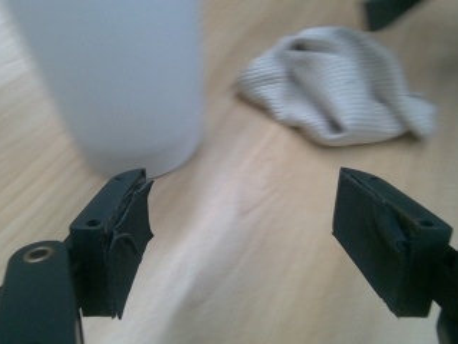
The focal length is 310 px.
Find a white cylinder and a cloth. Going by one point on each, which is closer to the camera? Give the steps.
White cylinder: at (115, 48), depth ≈ 11.9 cm
Cloth: at (325, 80), depth ≈ 20.6 cm
Comparison: 11.9 < 20.6
Answer: white cylinder
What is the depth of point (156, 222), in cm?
17.3
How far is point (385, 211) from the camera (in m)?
0.077
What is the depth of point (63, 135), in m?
0.208
